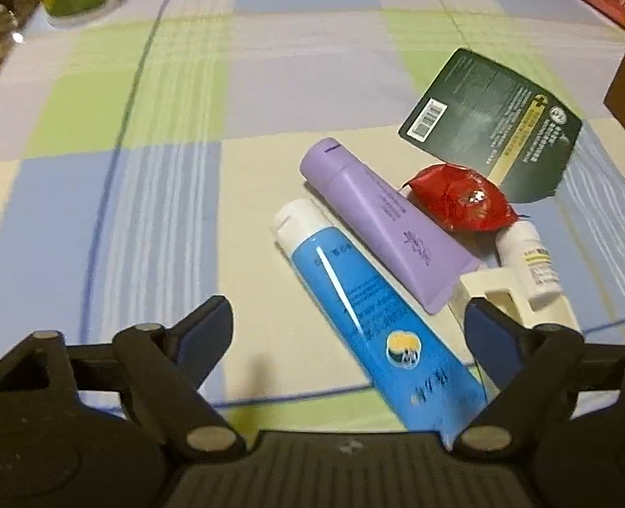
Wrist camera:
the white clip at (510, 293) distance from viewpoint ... 21.7cm.
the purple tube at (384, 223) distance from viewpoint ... 24.8cm.
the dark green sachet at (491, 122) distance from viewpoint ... 29.6cm.
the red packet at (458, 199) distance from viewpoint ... 24.9cm.
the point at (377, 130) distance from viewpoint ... 31.5cm.
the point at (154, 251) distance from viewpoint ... 25.3cm.
